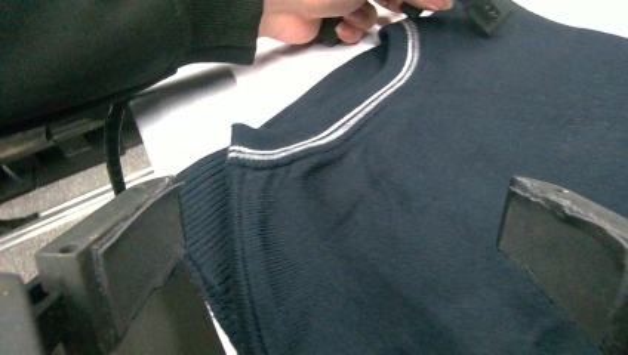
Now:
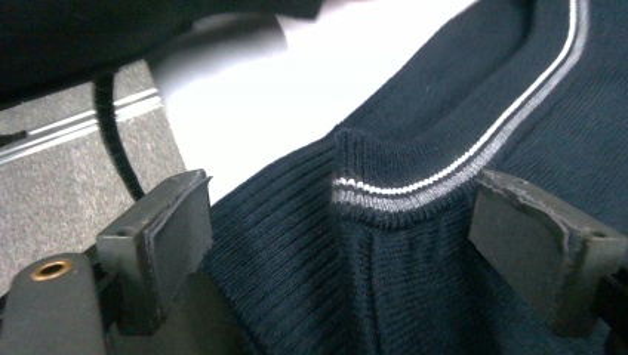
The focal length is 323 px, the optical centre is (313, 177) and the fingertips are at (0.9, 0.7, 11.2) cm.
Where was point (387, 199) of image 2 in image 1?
[258, 155]
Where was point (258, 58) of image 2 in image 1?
[216, 95]
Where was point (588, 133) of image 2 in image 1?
[401, 124]
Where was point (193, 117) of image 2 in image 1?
[165, 138]
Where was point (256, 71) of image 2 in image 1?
[213, 103]
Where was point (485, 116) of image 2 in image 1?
[334, 116]
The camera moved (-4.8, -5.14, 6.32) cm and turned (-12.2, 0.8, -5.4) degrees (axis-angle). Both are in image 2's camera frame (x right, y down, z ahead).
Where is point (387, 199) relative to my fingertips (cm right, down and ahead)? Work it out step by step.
In image 1: (258, 155)
Lens distortion: small
Without the rotation = (258, 155) rotated by (12.2, -0.8, 5.4) degrees = (257, 78)
Parallax in x = 257 - 387 = -130 px
Pixels from centre = 257 - 313 = -56 px
Depth = (focal length * move right - pixels from centre * move ahead) / parallax = (323 * (-4.8) - (-56) * 6.32) / (-130) = (-1550.4 - (-353.92)) / (-130) = -1196.48 / (-130) = 9.2 cm
Right of the camera = (x - centre x) * depth / focal length = (387 - 313) * 9.2 / 323 = 2.1 cm
Down from the camera = (y - centre y) * depth / focal length = (199 - 177) * 9.2 / 323 = 0.6 cm
From the fingertips = (right, down, depth) - fingertips = (2.1, 0.6, 9.2) - (0.9, 0.7, 11.2) = (1.2, -0.1, -2.0) cm
Between the fingers? yes
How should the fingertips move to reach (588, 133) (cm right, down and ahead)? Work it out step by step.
In image 1: (401, 124)
Lens distortion: small
Without the rotation = (401, 124) rotated by (12.2, -0.8, 5.4) degrees = (409, 59)
Parallax in x = 409 - 588 = -179 px
Pixels from centre = 409 - 313 = 96 px
Depth = (focal length * move right - pixels from centre * move ahead) / parallax = (323 * (-4.8) - 96 * 6.32) / (-179) = (-1550.4 - 606.72) / (-179) = -2157.12 / (-179) = 12.1 cm
Right of the camera = (x - centre x) * depth / focal length = (588 - 313) * 12.1 / 323 = 10.3 cm
Down from the camera = (y - centre y) * depth / focal length = (133 - 177) * 12.1 / 323 = -1.6 cm
From the fingertips = (right, down, depth) - fingertips = (10.3, -1.6, 12.1) - (0.9, 0.7, 11.2) = (9.4, -2.3, 0.9) cm
Between the fingers? no
